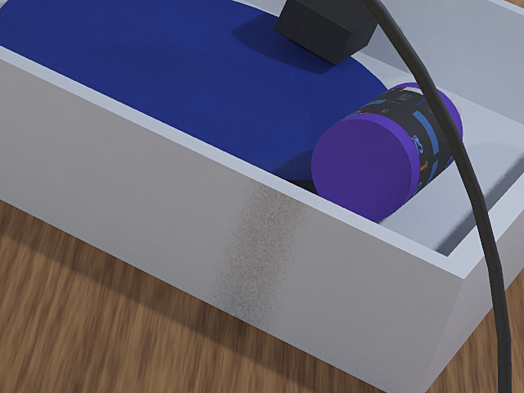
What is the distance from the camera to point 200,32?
115.7cm

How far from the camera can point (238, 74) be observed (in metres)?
1.127

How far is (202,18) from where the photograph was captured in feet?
3.825

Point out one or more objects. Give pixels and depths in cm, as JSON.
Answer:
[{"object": "bottle", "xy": [383, 152], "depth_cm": 92.2}]

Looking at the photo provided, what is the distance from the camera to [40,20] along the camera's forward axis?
108.6 centimetres

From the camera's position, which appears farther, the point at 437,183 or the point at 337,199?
the point at 437,183

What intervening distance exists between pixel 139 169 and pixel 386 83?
35.8 centimetres

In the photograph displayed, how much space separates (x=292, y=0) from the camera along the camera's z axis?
3.710 feet

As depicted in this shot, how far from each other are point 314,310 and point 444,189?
237mm

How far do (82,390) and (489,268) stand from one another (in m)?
0.203

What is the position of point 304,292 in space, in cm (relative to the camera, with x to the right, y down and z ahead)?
(2.1, 4.7, 85.8)

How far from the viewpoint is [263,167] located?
1005 mm

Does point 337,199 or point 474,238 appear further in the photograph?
point 337,199

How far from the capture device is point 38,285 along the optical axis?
2.801ft

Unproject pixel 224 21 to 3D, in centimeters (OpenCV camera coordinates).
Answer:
(-2.5, -11.7, 116.9)

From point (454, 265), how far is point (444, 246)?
6.94 inches

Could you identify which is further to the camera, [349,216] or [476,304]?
[476,304]

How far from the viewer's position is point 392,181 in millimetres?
925
